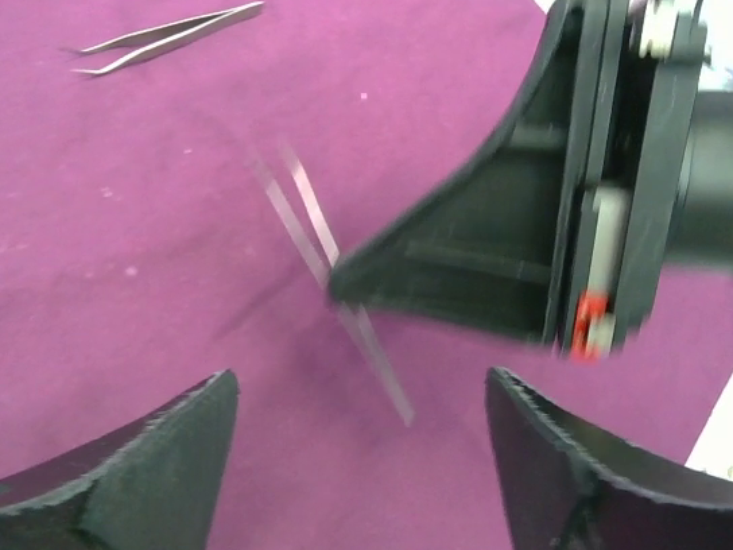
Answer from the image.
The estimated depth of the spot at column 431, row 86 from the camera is 35.6 centimetres.
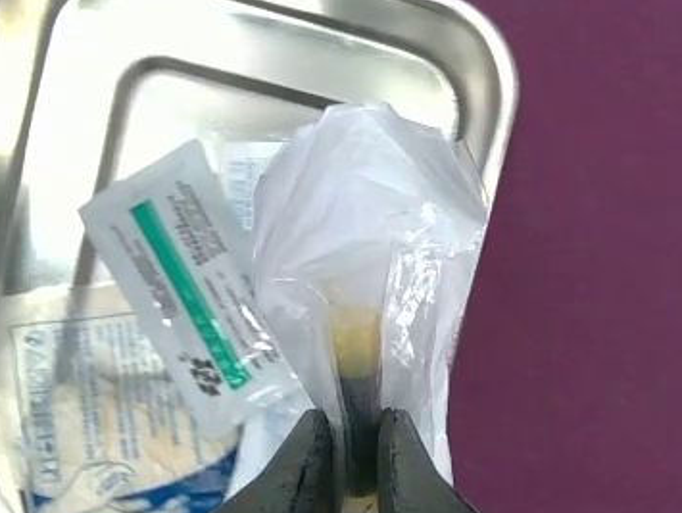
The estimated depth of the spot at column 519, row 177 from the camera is 27.4 centimetres.
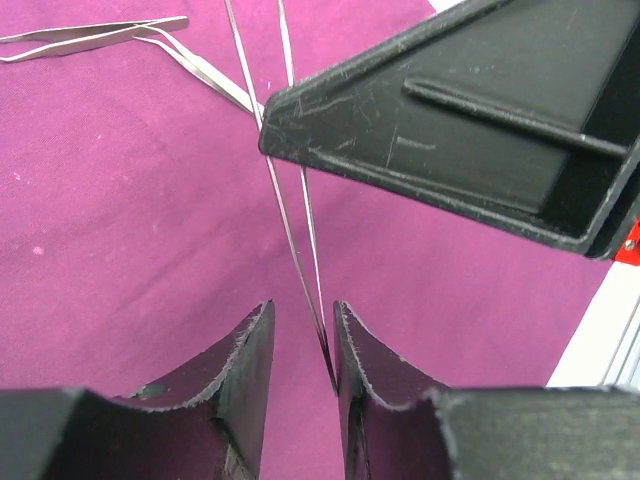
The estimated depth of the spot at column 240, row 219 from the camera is 23.7 centimetres.
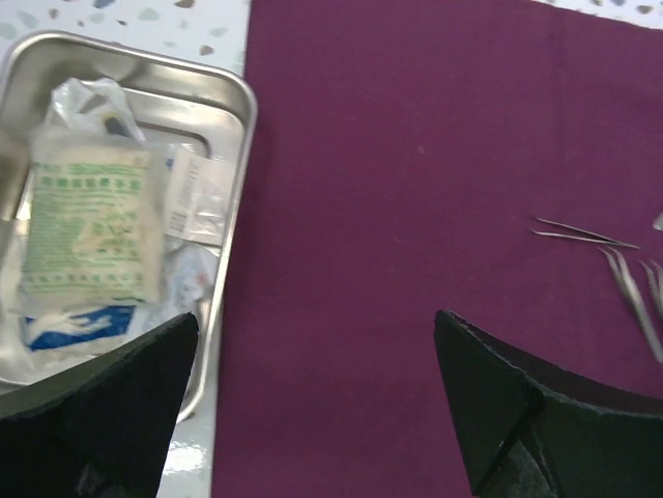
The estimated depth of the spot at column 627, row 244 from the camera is 37.4 centimetres.
